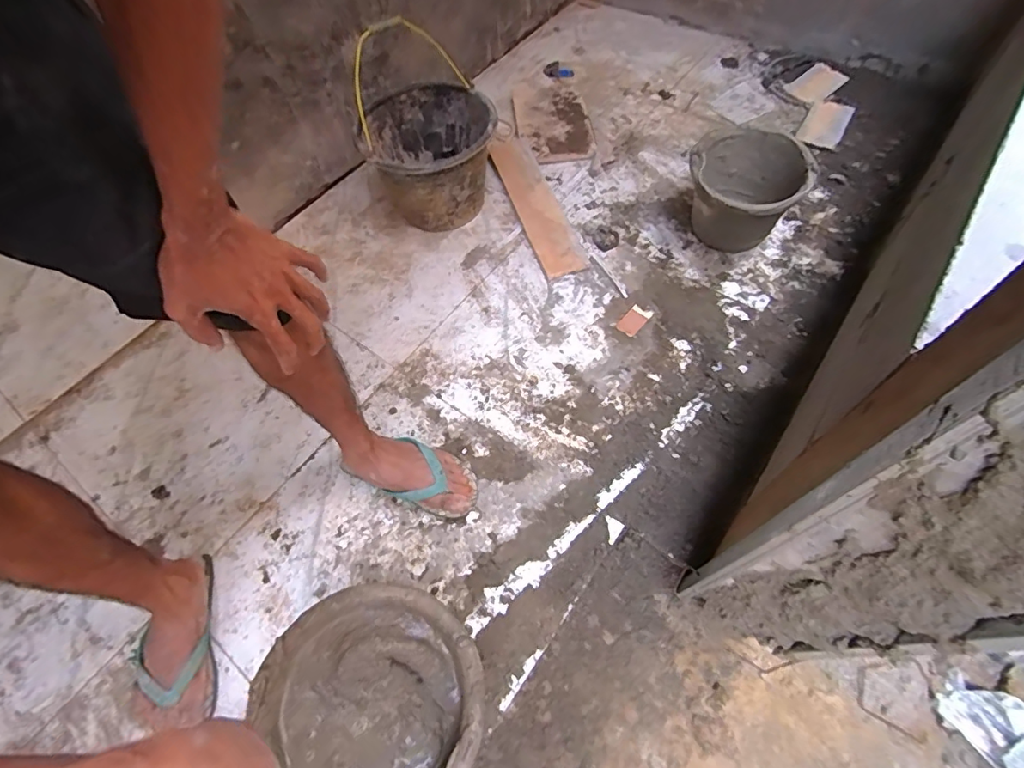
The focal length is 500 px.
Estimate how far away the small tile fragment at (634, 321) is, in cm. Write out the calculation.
Opposite edges: (650, 310), (625, 335)
True size ~ 6.7 cm
Size in the image = sqrt((650 - 625)**2 + (335 - 310)**2) = 35 px
Distance = focal length * true size / size in the image = 500 * 6.7 / 35 = 95.7 cm
